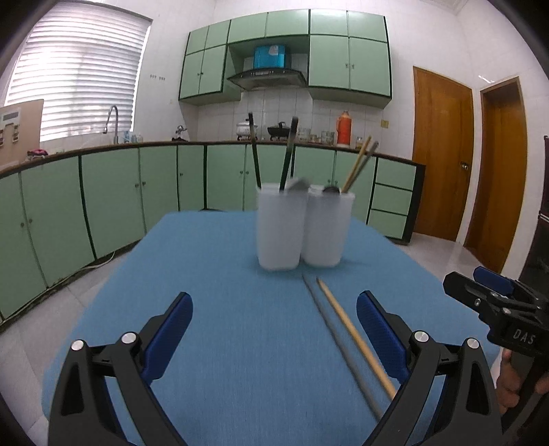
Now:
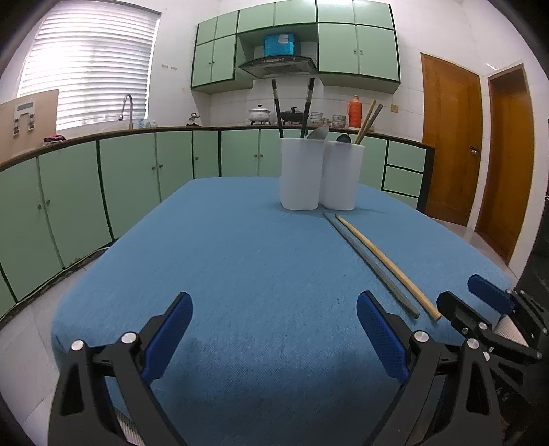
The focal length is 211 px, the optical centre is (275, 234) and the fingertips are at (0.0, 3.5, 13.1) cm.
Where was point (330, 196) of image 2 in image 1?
[312, 253]
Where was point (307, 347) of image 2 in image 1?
out of view
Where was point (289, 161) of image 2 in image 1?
[266, 218]
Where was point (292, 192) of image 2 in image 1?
[270, 249]
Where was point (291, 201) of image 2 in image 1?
[268, 261]
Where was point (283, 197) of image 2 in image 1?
[261, 254]
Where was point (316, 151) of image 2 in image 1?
[298, 205]
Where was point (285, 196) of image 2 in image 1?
[263, 253]
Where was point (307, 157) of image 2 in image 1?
[288, 213]
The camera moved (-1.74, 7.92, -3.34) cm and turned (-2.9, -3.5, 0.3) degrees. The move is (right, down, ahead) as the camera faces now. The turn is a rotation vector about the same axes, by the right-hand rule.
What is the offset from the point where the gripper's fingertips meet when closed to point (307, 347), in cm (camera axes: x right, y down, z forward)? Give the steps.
Same point in image 1: out of view, so can't triangulate
Depth by eye ~ 12.0 cm
Right of the camera ~ 2.1 cm
Down from the camera ~ 7.2 cm
Offset = (right, down, depth) - fingertips = (2.1, 7.2, 12.0) - (0.0, 3.5, 13.1) = (2.1, 3.7, -1.1) cm
Between the fingers? no
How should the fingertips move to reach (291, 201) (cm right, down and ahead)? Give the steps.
Same point in image 1: (268, 261)
Lens distortion: small
Corrected for the turn = (268, 261) rotated by (2.9, 3.5, -0.3) degrees = (281, 250)
Shift in y = 250 - 201 = 49 px
Pixels from centre = 250 - 234 = 16 px
Depth = (focal length * move down - pixels from centre * move ahead) / shift = (211 * 7.92 - 16 * (-3.34)) / 49 = (1671.12 - (-53.44)) / 49 = 1724.56 / 49 = 35.2 cm
Right of the camera = (x - centre x) * depth / focal length = (291 - 275) * 35.2 / 211 = 2.7 cm
Down from the camera = (y - centre y) * depth / focal length = (201 - 234) * 35.2 / 211 = -5.5 cm
Offset = (right, down, depth) - fingertips = (2.7, -5.5, 35.2) - (0.0, 3.5, 13.1) = (2.7, -9.0, 22.1) cm
Between the fingers? no
